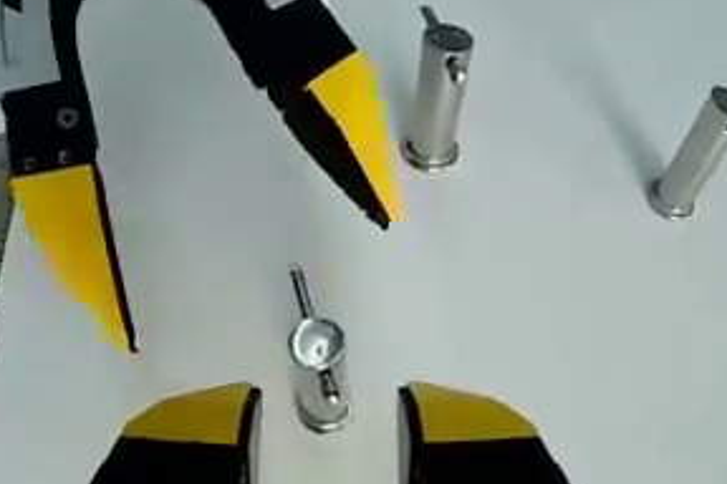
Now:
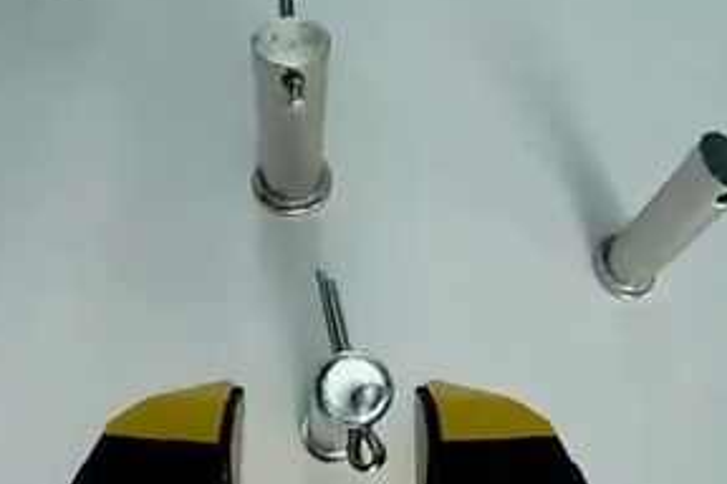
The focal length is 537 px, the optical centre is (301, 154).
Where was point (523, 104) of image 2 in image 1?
[581, 94]
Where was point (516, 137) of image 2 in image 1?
[579, 116]
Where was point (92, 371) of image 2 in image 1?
[298, 292]
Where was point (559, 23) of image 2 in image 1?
[598, 35]
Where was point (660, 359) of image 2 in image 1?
[704, 261]
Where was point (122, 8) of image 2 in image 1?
hidden
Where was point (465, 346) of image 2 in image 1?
[569, 253]
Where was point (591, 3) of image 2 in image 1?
[621, 19]
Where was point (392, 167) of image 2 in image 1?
[497, 139]
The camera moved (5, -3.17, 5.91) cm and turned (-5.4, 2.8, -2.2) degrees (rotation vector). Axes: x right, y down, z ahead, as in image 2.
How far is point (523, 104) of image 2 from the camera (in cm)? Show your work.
Same point in image 1: (581, 94)
Lens distortion: too large to triangulate
Depth ≈ 20.8 cm
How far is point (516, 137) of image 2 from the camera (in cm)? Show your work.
Same point in image 1: (579, 116)
Lens distortion: too large to triangulate
Depth ≈ 19.7 cm
